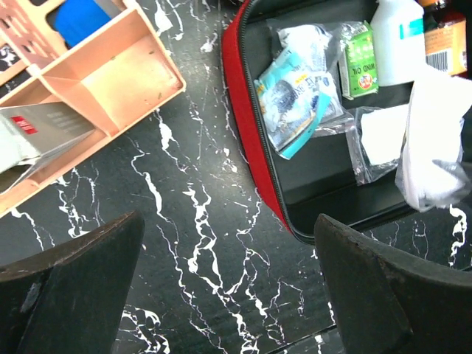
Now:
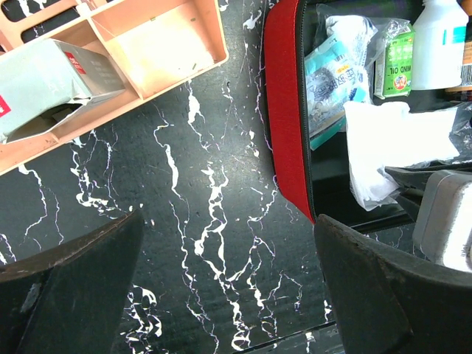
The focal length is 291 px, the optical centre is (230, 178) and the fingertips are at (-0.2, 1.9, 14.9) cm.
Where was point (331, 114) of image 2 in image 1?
[297, 123]
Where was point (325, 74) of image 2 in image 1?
[285, 85]
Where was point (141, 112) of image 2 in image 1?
[117, 146]
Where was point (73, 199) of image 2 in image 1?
[66, 234]
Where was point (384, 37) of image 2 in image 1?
[340, 40]
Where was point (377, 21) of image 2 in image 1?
[329, 27]
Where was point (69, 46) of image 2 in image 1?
[21, 109]
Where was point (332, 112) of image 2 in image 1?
[298, 121]
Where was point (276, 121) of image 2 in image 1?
[245, 136]
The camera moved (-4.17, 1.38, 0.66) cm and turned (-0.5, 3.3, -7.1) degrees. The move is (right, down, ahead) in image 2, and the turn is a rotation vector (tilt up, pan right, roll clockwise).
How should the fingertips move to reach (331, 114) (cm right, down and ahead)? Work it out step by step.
Match in image 1: (297, 123)
Lens distortion: small
With the camera's turn undone = (297, 123) rotated by (0.5, -3.3, 7.1) degrees = (286, 129)
Shift in x = 286 − 331 = -45 px
Pixels from centre = 286 − 230 = 56 px
Depth = (focal length × move right − pixels from centre × move ahead) / shift = (291 × (-4.17) − 56 × 0.66) / (-45) = (-1213.47 − 36.96) / (-45) = -1250.43 / (-45) = 27.8 cm
Right of the camera = (x − centre x) × depth / focal length = (331 − 230) × 27.8 / 291 = 9.6 cm
Down from the camera = (y − centre y) × depth / focal length = (114 − 178) × 27.8 / 291 = -6.1 cm
From the fingertips = (right, down, depth) − fingertips = (9.6, -6.1, 27.8) − (-0.2, 1.9, 14.9) = (9.8, -8.0, 12.9) cm
Between the fingers? no
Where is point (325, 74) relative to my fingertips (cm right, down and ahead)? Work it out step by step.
Match in image 1: (285, 85)
Lens distortion: small
With the camera's turn undone = (285, 85) rotated by (0.5, -3.3, 7.1) degrees = (279, 90)
Shift in x = 279 − 325 = -46 px
Pixels from centre = 279 − 230 = 49 px
Depth = (focal length × move right − pixels from centre × move ahead) / shift = (291 × (-4.17) − 49 × 0.66) / (-46) = (-1213.47 − 32.34) / (-46) = -1245.81 / (-46) = 27.1 cm
Right of the camera ≈ 8.9 cm
Down from the camera ≈ -9.8 cm
From the fingertips = (right, down, depth) − fingertips = (8.9, -9.8, 27.1) − (-0.2, 1.9, 14.9) = (9.1, -11.7, 12.2) cm
Between the fingers? no
